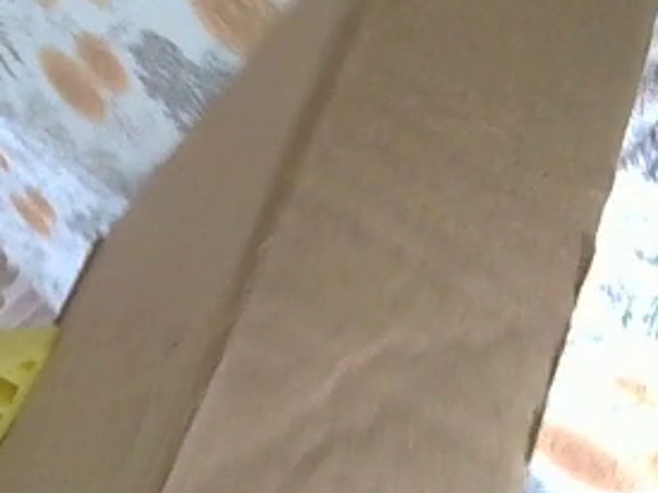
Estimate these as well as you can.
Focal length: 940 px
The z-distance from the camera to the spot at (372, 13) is 13.8 cm.
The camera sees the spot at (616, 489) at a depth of 34.0 cm.
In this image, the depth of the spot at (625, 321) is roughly 26.9 cm.
